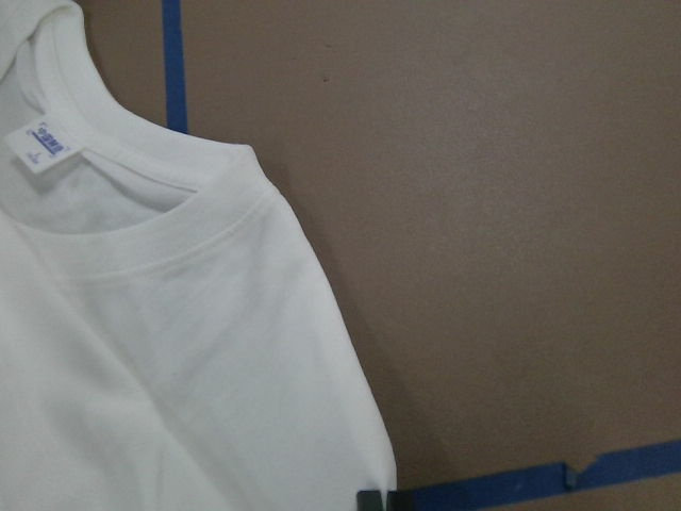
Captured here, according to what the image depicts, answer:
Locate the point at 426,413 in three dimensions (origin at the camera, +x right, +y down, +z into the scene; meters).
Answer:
(0.030, 0.058, 0.178)

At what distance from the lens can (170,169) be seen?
22.4 centimetres

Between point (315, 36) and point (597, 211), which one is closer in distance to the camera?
point (597, 211)

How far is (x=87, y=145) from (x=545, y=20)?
0.23 m

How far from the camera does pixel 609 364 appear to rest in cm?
17.8

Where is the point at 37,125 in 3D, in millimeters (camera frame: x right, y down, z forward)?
(-150, -64, 243)

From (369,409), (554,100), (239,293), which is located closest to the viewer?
(369,409)

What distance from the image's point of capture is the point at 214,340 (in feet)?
0.63

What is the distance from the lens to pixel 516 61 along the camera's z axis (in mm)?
231

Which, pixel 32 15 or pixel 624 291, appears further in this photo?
pixel 32 15

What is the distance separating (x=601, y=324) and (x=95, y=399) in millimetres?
196

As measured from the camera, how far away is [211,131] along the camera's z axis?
234 millimetres

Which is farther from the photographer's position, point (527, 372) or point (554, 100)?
point (554, 100)

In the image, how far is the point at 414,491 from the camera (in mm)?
169

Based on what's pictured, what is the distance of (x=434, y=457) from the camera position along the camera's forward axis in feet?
0.56

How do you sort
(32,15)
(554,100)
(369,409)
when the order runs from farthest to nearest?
(32,15)
(554,100)
(369,409)

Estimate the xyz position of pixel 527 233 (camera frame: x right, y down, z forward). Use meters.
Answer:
(0.075, -0.008, 0.200)

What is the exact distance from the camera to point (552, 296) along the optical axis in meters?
0.19

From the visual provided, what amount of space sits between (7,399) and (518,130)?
0.24 m

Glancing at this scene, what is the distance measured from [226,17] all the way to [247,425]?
0.672 ft

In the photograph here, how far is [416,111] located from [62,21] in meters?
0.20

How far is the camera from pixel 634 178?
20.4 centimetres

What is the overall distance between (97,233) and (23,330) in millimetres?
48
